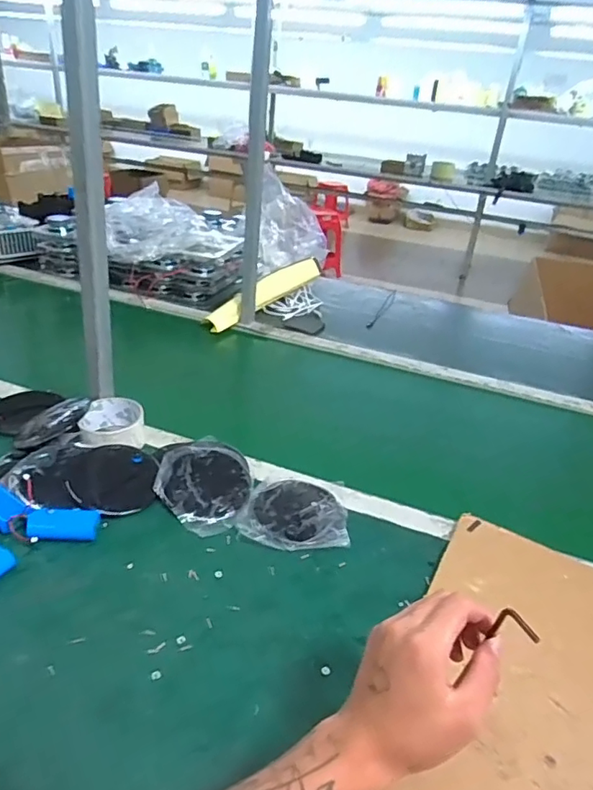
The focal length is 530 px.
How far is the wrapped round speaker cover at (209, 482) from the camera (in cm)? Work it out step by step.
Edges: (153, 488), (252, 488)
Physical span ≈ 11.6 cm
Apparent span = 252 − 153 = 99 px
Depth = focal length × physical span ÷ apparent span = 530 × 11.6 ÷ 99 = 62.1 cm
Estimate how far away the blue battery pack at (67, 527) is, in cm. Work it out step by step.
Edges: (25, 524), (99, 525)
Physical span ≈ 7.7 cm
Apparent span = √((99 − 25)² + (525 − 524)²) = 74 px
Depth = focal length × physical span ÷ apparent span = 530 × 7.7 ÷ 74 = 55.1 cm
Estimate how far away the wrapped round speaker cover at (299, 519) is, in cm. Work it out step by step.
Edges: (236, 522), (347, 513)
Physical span ≈ 12.8 cm
Apparent span = √((347 − 236)² + (522 − 513)²) = 111 px
Depth = focal length × physical span ÷ apparent span = 530 × 12.8 ÷ 111 = 61.1 cm
